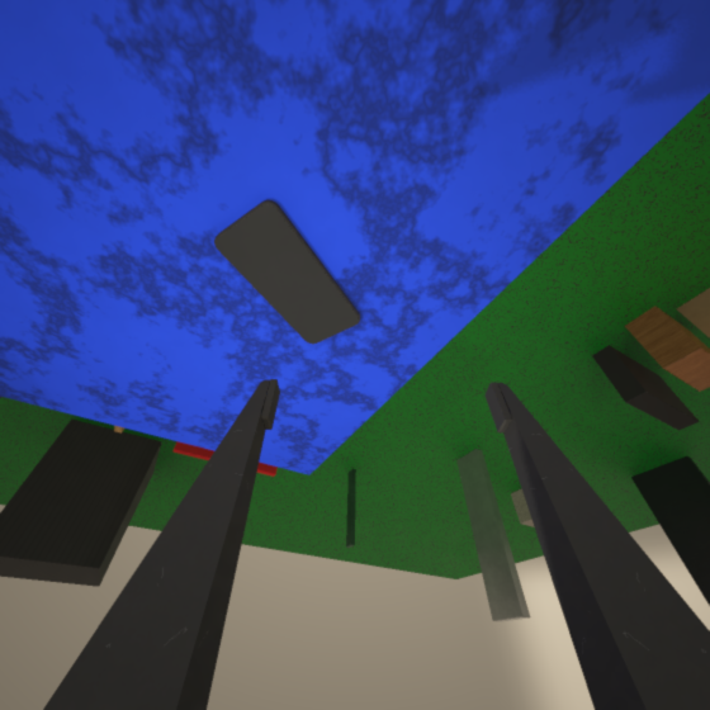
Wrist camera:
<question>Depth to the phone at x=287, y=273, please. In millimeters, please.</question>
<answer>It's 332 millimeters away.</answer>
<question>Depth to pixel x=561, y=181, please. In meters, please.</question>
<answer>About 0.275 meters.</answer>
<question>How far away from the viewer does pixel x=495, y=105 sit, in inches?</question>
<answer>Maybe 9.5 inches.</answer>
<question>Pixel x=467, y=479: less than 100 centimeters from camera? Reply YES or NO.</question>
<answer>NO</answer>
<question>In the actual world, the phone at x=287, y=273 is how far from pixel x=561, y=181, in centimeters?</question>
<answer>Approximately 25.9 centimeters.</answer>
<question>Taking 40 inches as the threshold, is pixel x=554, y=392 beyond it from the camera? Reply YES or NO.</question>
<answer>YES</answer>
